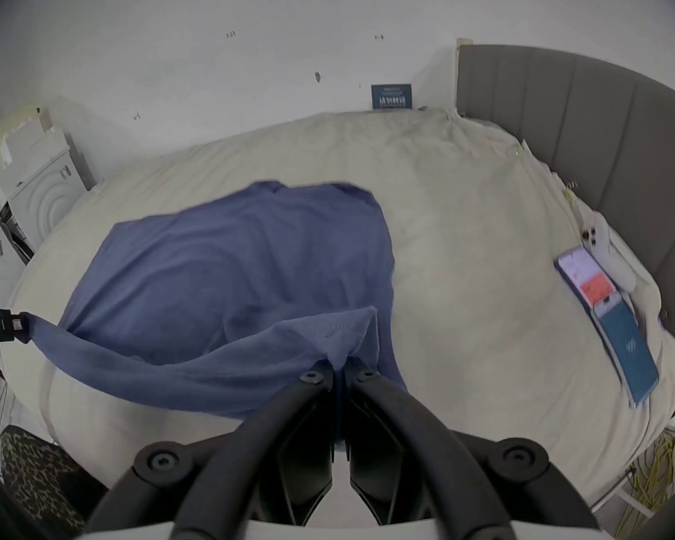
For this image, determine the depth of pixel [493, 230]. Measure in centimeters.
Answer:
31.1
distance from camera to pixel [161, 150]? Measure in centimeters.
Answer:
100.0
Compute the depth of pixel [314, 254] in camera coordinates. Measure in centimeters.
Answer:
31.8
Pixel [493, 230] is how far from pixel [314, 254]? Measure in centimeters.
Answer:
26.0
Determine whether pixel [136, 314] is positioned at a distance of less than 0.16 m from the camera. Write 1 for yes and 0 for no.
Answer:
0
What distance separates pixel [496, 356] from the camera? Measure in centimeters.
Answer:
20.8
